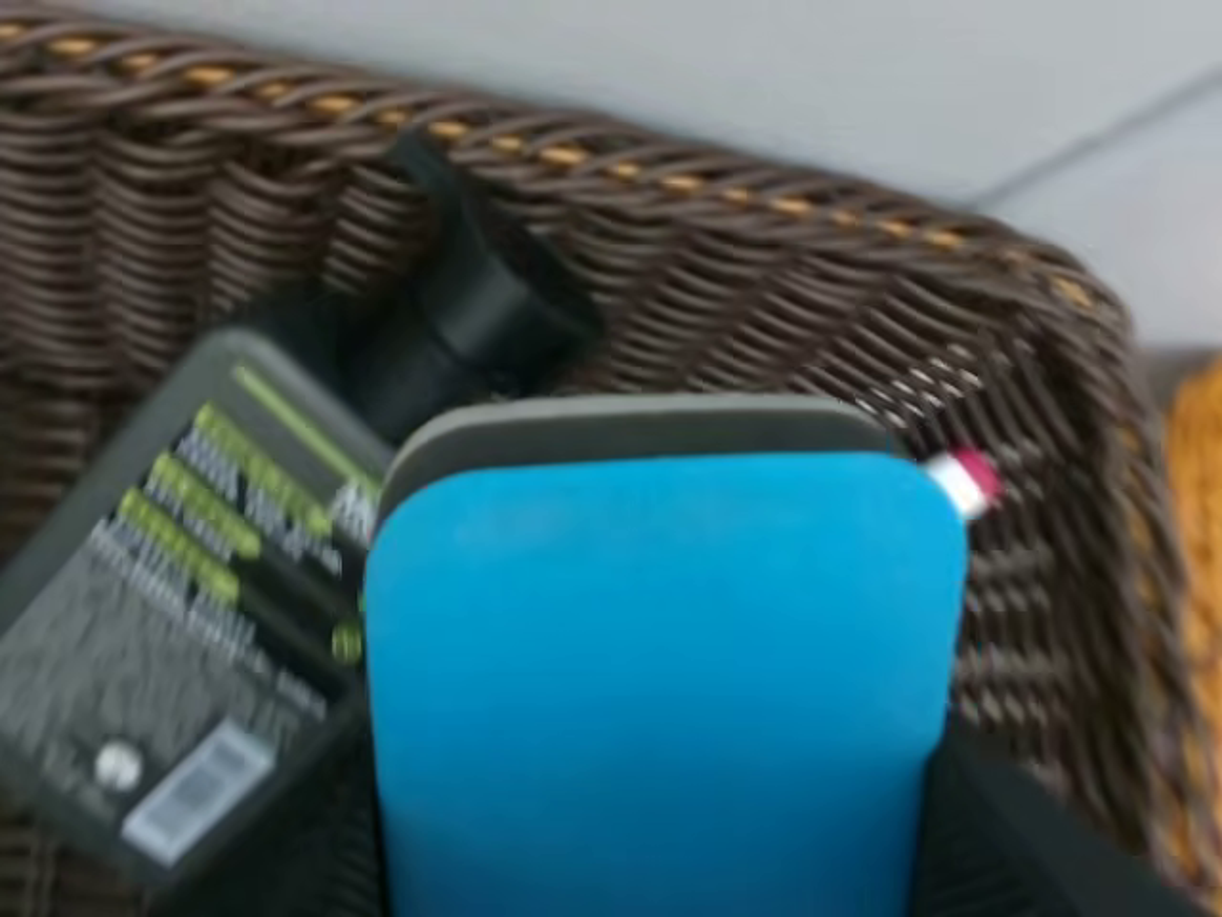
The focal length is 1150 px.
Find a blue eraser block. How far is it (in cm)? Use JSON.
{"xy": [659, 667], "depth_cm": 10.2}
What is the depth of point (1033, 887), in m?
0.092
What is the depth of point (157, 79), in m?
0.192
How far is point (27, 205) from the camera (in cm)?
21.2
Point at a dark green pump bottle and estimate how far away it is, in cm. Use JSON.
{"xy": [182, 614], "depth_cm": 18.5}
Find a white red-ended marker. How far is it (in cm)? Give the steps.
Pixel: (965, 484)
Edges: (947, 452), (990, 508)
Size in the image = sqrt((990 - 947)**2 + (508 - 452)**2) = 71 px
True size ~ 1.6 cm
Distance from the camera = focal length * true size / size in the image = 1150 * 1.6 / 71 = 25.9 cm
